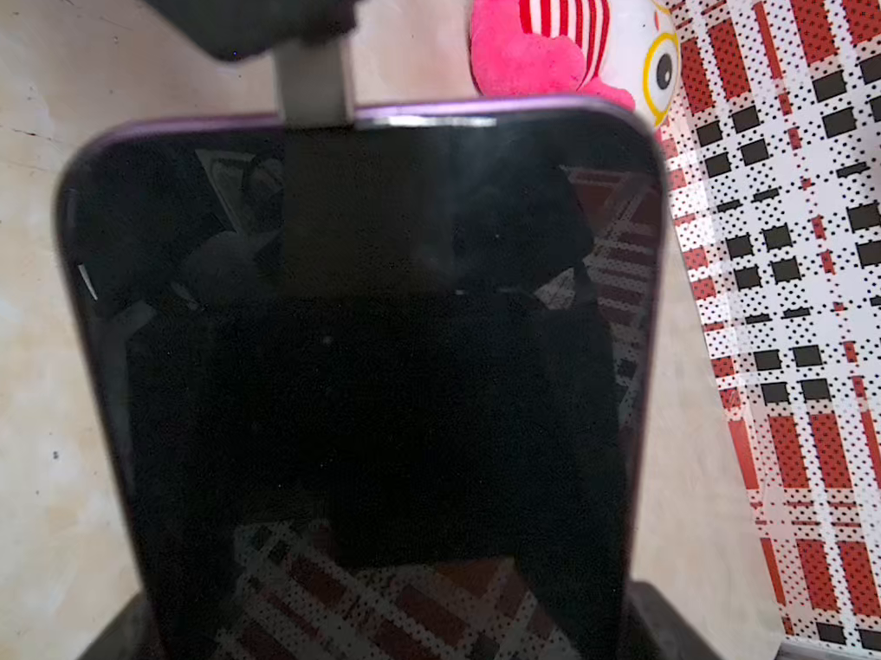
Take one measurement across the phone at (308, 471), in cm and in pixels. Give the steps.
Physical size: about 7.2 cm
Endpoints: (116, 476), (638, 464)
Size in the image = sqrt((638 - 116)^2 + (476 - 464)^2) = 522 px
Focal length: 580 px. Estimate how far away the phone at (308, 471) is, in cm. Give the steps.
Distance from the camera = focal length * physical size / size in the image = 580 * 7.2 / 522 = 8.0 cm
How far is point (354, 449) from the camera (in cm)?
8.0
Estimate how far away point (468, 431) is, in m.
0.079
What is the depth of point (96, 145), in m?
0.071
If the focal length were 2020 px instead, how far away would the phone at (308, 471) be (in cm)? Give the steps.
Distance from the camera = focal length * physical size / size in the image = 2020 * 7.2 / 522 = 27.9 cm
